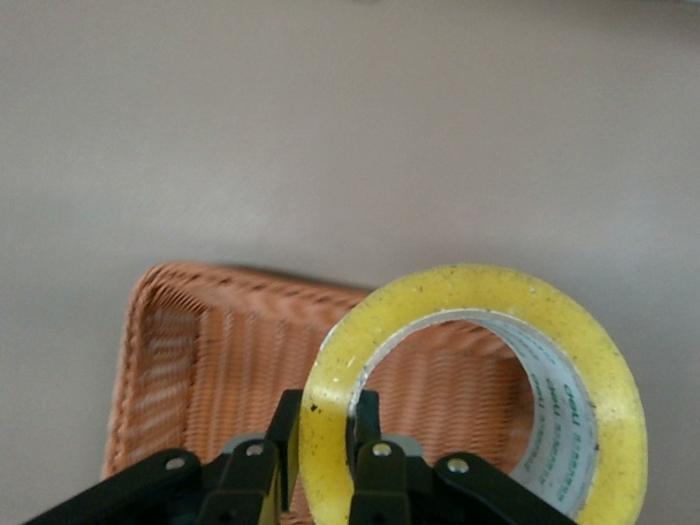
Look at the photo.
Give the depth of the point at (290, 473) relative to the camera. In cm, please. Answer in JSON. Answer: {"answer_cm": 13.6}
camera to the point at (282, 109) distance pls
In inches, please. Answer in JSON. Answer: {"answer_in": 14.9}
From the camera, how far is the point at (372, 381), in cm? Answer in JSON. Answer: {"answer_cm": 38.3}
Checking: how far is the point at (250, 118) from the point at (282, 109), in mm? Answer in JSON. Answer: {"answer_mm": 28}
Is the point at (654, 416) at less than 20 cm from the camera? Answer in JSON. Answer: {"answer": false}
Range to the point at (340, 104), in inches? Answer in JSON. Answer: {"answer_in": 14.8}
